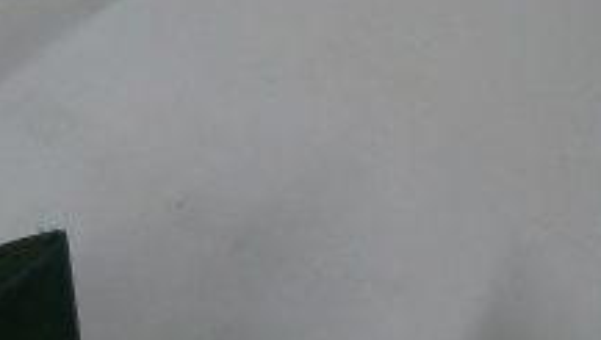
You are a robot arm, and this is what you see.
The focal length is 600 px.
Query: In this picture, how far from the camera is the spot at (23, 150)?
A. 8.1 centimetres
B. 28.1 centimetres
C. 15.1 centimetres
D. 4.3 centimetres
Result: C
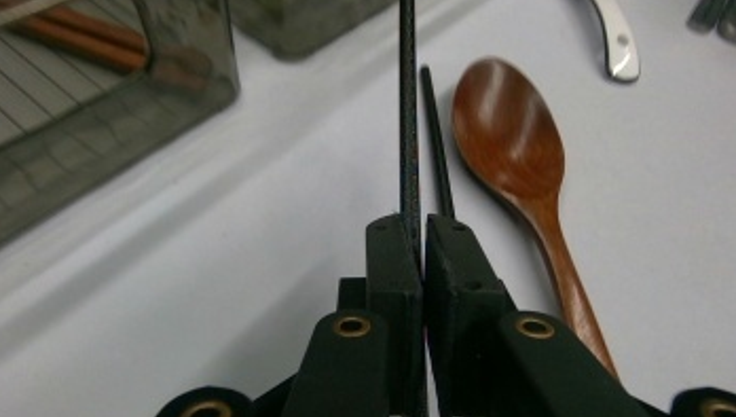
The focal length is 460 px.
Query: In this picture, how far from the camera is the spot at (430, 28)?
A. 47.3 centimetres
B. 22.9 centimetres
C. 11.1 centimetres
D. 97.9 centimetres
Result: B
